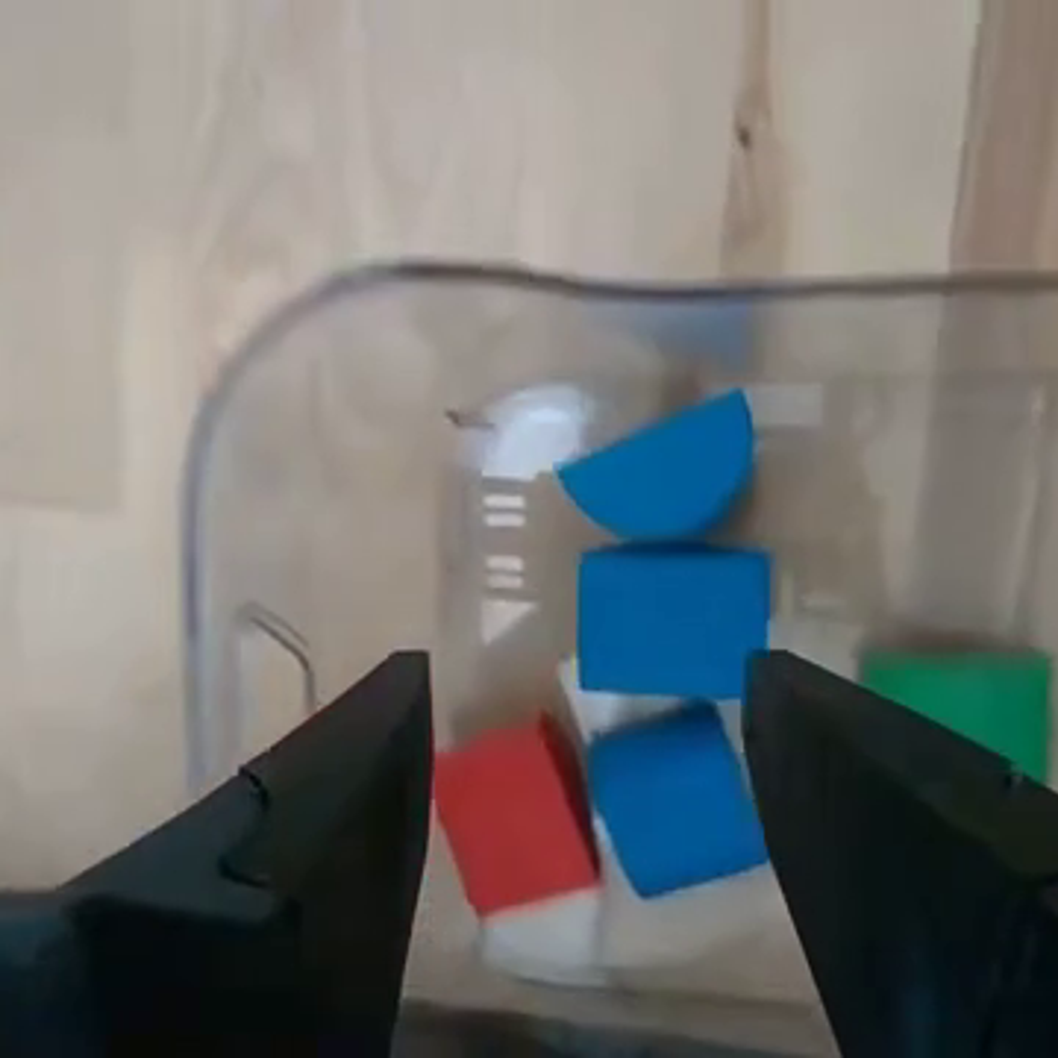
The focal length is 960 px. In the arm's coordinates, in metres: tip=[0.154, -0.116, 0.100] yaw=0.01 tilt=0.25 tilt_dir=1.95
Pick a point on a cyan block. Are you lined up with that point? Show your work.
Cyan block: pixel (674, 601)
Spot straight below the gripper: (580, 586)
Offset right in the image ≈ 0.019 m
Offset up in the image ≈ -0.002 m
Image right, in the arm's axes = (cos(yaw), sin(yaw)) = (cos(0.01), sin(0.01)) = (1.000, 0.010)
Image up, in the arm's axes = (-sin(yaw), cos(yaw)) = (-0.010, 1.000)
Move = offset right × image right + offset up × image up = 0.019 × (1.000, 0.010) + (-0.002) × (-0.010, 1.000) = (0.019, -0.002) m
Target = tip + move = (0.154, -0.116) + (0.019, -0.002) = (0.173, -0.118) m
Distance to move = √(0.019² + (-0.002)²) = 0.019 m
Lined up (within 0.02 m)? 0.019 < 0.02, so yes
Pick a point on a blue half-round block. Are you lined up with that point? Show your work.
Blue half-round block: pixel (653, 486)
Spot straight below the gripper: (580, 586)
Offset right in the image ≈ 0.014 m
Offset up in the image ≈ 0.021 m
Image right, in the arm's axes = (cos(yaw), sin(yaw)) = (cos(0.01), sin(0.01)) = (1.000, 0.010)
Image up, in the arm's axes = (-sin(yaw), cos(yaw)) = (-0.010, 1.000)
Move = offset right × image right + offset up × image up = 0.014 × (1.000, 0.010) + 0.021 × (-0.010, 1.000) = (0.014, 0.021) m
Target = tip + move = (0.154, -0.116) + (0.014, 0.021) = (0.168, -0.095) m
Distance to move = √(0.014² + 0.021²) = 0.025 m
Lined up (within 0.02 m)? 0.025 ≥ 0.02, so no
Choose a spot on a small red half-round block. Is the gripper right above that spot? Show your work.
Small red half-round block: pixel (512, 789)
Spot straight below the gripper: (580, 586)
Offset right in the image ≈ -0.013 m
Offset up in the image ≈ -0.044 m
Image right, in the arm's axes = (cos(yaw), sin(yaw)) = (cos(0.01), sin(0.01)) = (1.000, 0.010)
Image up, in the arm's axes = (-sin(yaw), cos(yaw)) = (-0.010, 1.000)
Move = offset right × image right + offset up × image up = -0.013 × (1.000, 0.010) + (-0.044) × (-0.010, 1.000) = (-0.013, -0.044) m
Target = tip + move = (0.154, -0.116) + (-0.013, -0.044) = (0.141, -0.160) m
Distance to move = √((-0.013)² + (-0.044)²) = 0.046 m
Lined up (within 0.02 m)? 0.046 ≥ 0.02, so no
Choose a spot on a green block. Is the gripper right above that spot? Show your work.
Green block: pixel (983, 692)
Spot straight below the gripper: (580, 586)
Offset right in the image ≈ 0.082 m
Offset up in the image ≈ -0.022 m
Image right, in the arm's axes = (cos(yaw), sin(yaw)) = (cos(0.01), sin(0.01)) = (1.000, 0.010)
Image up, in the arm's axes = (-sin(yaw), cos(yaw)) = (-0.010, 1.000)
Move = offset right × image right + offset up × image up = 0.082 × (1.000, 0.010) + (-0.022) × (-0.010, 1.000) = (0.082, -0.021) m
Target = tip + move = (0.154, -0.116) + (0.082, -0.021) = (0.236, -0.137) m
Distance to move = √(0.082² + (-0.021)²) = 0.085 m
Lined up (within 0.02 m)? 0.085 ≥ 0.02, so no
